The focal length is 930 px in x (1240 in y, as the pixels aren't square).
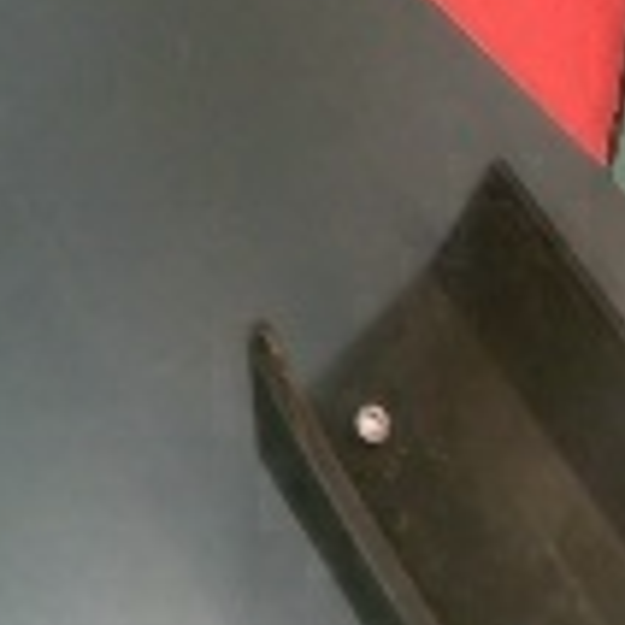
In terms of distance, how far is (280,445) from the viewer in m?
0.281

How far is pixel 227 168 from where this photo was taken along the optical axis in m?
0.350

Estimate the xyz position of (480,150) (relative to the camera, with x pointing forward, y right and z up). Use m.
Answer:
(0.355, 0.066, 0.047)

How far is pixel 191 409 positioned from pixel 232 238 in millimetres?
50

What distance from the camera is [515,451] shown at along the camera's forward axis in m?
0.311

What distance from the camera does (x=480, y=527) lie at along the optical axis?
0.303 meters

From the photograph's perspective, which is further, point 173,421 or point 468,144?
point 468,144

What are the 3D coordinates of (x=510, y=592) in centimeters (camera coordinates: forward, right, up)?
(29.7, 6.3, -6.6)

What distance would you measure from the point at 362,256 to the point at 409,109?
0.173 ft

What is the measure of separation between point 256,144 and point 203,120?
0.071 ft

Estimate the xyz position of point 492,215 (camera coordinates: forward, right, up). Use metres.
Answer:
(0.313, 0.062, 0.025)

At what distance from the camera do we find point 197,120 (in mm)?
356

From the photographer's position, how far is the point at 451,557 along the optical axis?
30.0cm

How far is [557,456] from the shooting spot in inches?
12.23

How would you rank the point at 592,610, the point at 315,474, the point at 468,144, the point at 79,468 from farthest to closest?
1. the point at 468,144
2. the point at 79,468
3. the point at 592,610
4. the point at 315,474

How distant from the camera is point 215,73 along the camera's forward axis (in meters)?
0.363

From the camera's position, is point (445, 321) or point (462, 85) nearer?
point (445, 321)

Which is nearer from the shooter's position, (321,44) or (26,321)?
(26,321)

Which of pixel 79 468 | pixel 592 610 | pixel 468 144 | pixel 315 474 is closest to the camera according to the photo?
pixel 315 474

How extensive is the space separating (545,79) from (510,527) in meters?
0.186

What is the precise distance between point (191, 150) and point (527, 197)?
12.7 cm

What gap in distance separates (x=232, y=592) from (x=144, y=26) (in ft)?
0.554

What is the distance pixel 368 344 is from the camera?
32.3cm
